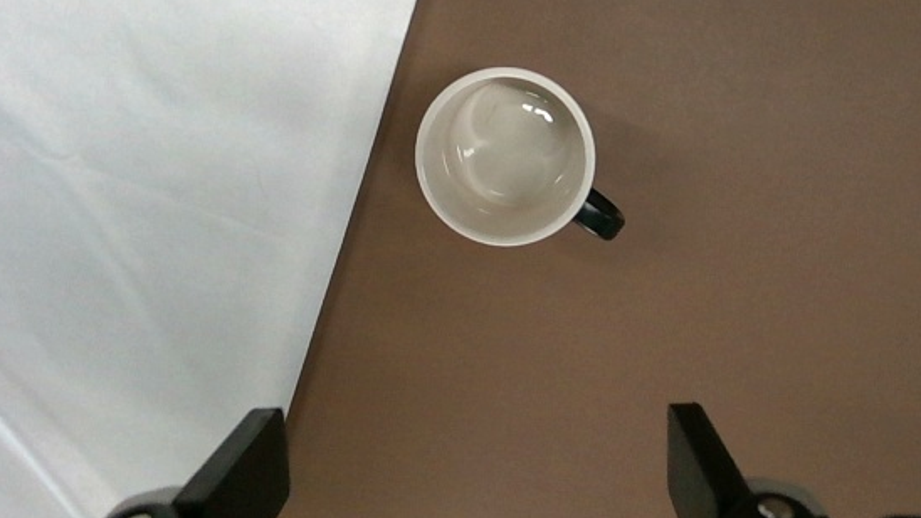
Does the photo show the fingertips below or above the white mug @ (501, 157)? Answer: Below
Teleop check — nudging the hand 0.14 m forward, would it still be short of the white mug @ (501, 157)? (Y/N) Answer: Y
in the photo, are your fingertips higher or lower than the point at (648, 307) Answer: Lower
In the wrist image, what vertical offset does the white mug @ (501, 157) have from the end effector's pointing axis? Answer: Up 0.042 m
